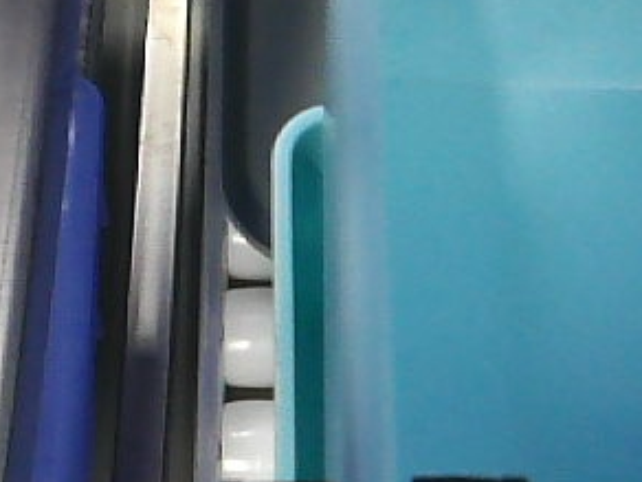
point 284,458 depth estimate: 24.4 cm
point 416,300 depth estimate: 22.1 cm
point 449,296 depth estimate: 21.9 cm
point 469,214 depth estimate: 22.5 cm
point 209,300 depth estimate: 34.3 cm
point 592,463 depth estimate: 20.2 cm
